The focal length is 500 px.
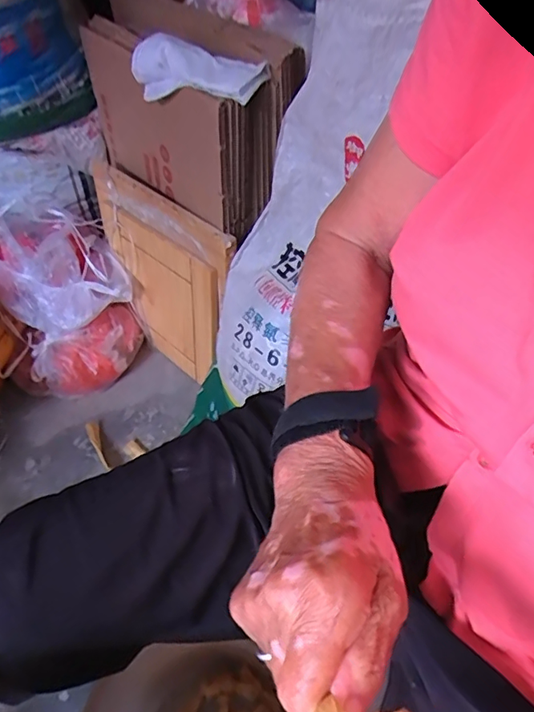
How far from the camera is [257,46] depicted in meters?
0.710

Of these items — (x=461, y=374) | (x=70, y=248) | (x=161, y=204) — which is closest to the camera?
(x=461, y=374)

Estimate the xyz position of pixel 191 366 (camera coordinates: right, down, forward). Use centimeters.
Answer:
(-15.2, 2.2, 100.9)

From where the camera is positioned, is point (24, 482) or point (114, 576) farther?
point (24, 482)

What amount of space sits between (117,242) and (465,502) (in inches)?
32.51

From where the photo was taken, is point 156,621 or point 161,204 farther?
point 161,204

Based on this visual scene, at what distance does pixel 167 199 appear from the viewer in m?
0.857

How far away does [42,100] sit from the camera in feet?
2.803

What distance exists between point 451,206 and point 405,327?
7.6 centimetres

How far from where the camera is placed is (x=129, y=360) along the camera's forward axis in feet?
3.365

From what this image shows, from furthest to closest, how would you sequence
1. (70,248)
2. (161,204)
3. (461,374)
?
(70,248) → (161,204) → (461,374)

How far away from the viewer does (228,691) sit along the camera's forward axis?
65.9 cm

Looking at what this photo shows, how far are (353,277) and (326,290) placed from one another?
21 mm

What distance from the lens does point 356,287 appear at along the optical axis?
0.352 metres

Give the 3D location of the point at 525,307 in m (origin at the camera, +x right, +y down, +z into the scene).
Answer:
(0.129, -0.024, 0.251)

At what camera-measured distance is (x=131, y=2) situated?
881 mm

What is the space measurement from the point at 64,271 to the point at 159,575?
733 millimetres

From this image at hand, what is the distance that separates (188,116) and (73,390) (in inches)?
21.53

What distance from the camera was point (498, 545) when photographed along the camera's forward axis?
27.6 centimetres

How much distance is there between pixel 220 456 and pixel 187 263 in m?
0.544

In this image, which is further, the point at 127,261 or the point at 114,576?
the point at 127,261

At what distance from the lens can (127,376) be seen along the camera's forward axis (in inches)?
40.41

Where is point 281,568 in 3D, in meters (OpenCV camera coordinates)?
(0.006, 0.089, 0.213)
